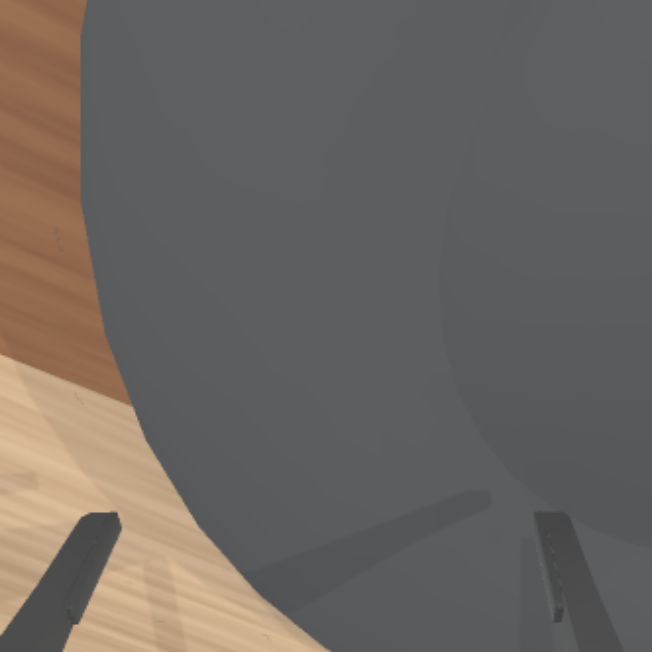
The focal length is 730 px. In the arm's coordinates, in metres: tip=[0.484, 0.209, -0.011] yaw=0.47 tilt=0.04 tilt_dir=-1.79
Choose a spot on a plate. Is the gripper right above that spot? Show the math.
Plate: pixel (594, 301)
Spot straight below the gripper: (328, 515)
Error right in the image ≈ 0.047 m
Error up in the image ≈ 0.041 m
Image right, in the arm's axes = (cos(yaw), sin(yaw)) = (cos(0.47), sin(0.47)) = (0.892, 0.453)
Image up, in the arm's axes = (-sin(yaw), cos(yaw)) = (-0.453, 0.892)
Move = error right × image right + error up × image up = 0.047 × (0.892, 0.453) + 0.041 × (-0.453, 0.892) = (0.023, 0.058) m
Goal = tip + move = (0.484, 0.209) + (0.023, 0.058) = (0.507, 0.267) m
Distance to move = √(0.023² + 0.058²) = 0.062 m
Lined up (within 0.02 m)? 0.062 ≥ 0.02, so no
